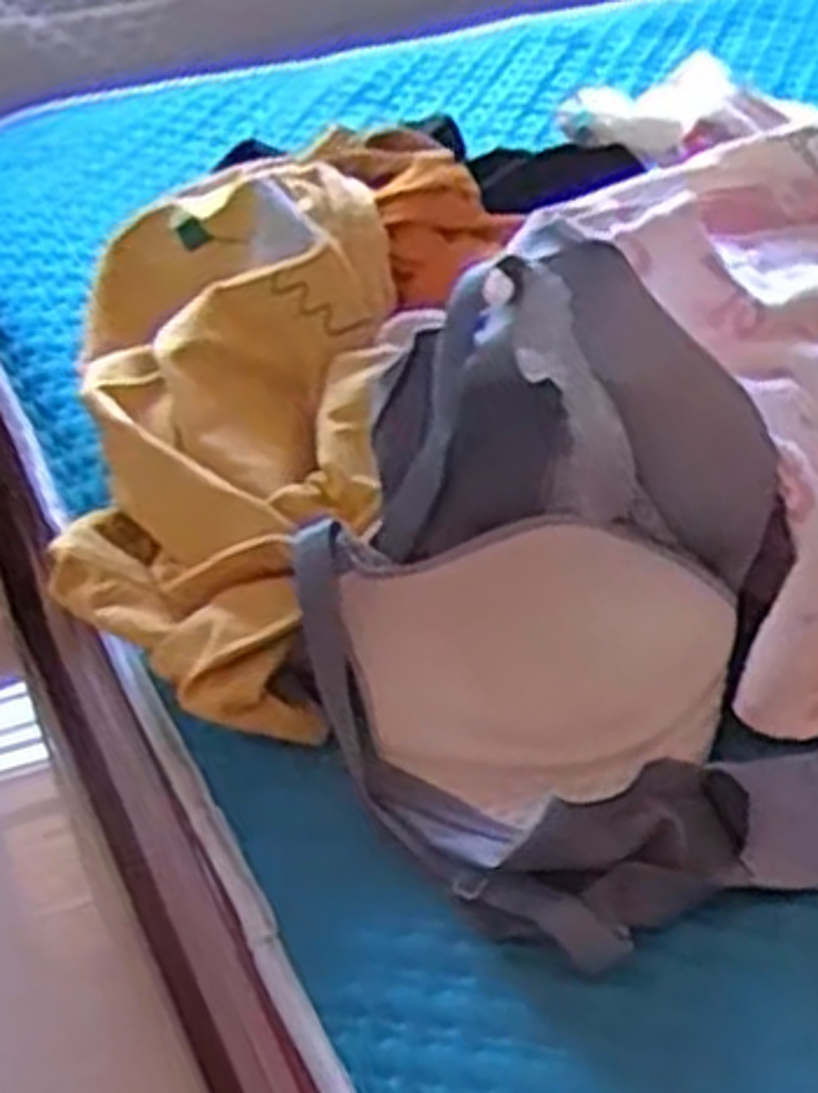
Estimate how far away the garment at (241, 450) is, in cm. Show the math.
Endpoints: (295, 158), (204, 721)
True size ~ 28.0 cm
Apparent size = sqrt((295 - 204)**2 + (721 - 158)**2) = 570 px
Focal length ~ 1450 px
Depth = focal length * true size / apparent size = 1450 * 28.0 / 570 = 71.2 cm
